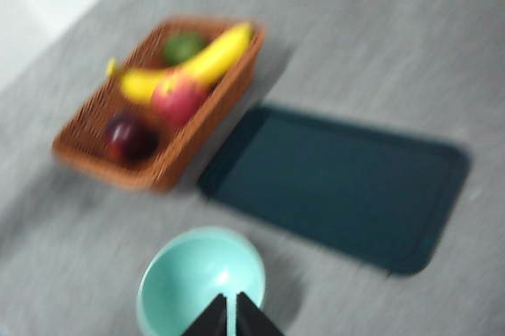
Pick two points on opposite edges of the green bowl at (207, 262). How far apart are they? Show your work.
True span ≈ 12.4 cm
Edge pixels: (137, 293), (264, 283)
Span in pixels = √((264 - 137)² + (293 - 283)²) = 127 px
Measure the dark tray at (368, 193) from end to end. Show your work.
True span ≈ 26.7 cm
Edge pixels: (232, 133), (446, 218)
Span in pixels = √((446 - 232)² + (218 - 133)²) = 230 px
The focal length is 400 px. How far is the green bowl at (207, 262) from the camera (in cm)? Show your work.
Distance = focal length × true span / span in pixels = 400 × 12.4 / 127 = 39.1 cm
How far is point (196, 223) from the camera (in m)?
0.465
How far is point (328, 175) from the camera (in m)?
0.440
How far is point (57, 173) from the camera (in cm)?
58.6
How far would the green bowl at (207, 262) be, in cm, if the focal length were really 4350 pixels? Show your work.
Distance = focal length × true span / span in pixels = 4350 × 12.4 / 127 = 424.7 cm
